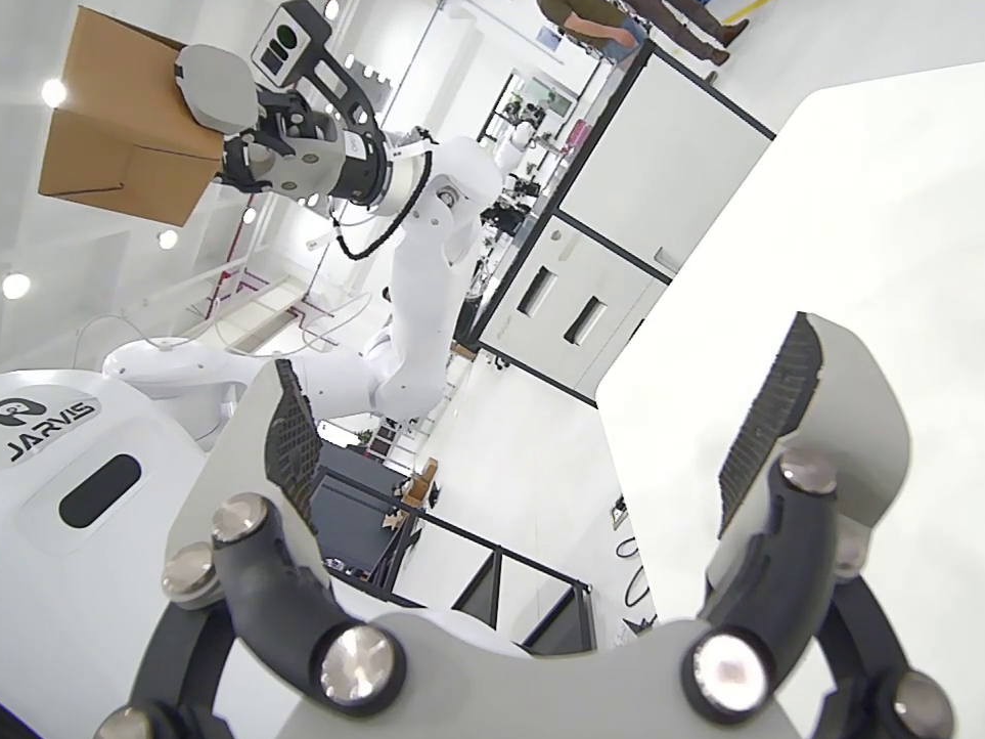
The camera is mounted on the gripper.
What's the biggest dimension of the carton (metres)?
Looks like 0.112 metres.
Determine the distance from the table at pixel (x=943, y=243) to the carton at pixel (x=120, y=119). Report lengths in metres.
Approximately 0.577 metres.
